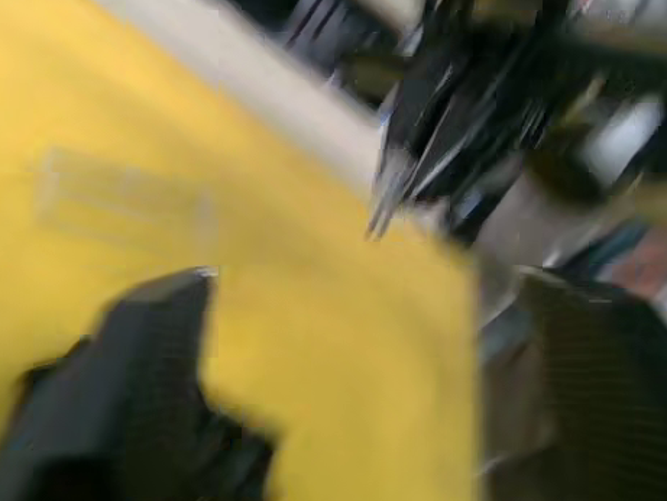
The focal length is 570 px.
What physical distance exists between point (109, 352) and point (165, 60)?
0.45m

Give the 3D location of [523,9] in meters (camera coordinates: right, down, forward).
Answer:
(0.053, -0.068, 0.160)

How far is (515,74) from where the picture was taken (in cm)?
16.4

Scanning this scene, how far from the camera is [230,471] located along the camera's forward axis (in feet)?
0.67

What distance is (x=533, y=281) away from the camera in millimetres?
98

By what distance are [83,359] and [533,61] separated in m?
0.14

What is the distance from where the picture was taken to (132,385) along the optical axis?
62 millimetres

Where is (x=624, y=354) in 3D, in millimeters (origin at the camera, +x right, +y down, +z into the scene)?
(35, 12, 69)

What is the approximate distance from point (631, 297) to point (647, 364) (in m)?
0.01

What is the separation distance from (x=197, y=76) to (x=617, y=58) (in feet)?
1.29

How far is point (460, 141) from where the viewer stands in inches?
6.39

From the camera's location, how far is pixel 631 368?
2.67 inches

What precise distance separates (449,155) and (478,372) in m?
0.30

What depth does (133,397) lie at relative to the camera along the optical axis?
0.06m

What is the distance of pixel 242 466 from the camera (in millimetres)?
207

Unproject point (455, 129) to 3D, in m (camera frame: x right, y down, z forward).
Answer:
(0.035, -0.035, 0.165)

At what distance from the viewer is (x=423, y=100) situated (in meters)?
0.17
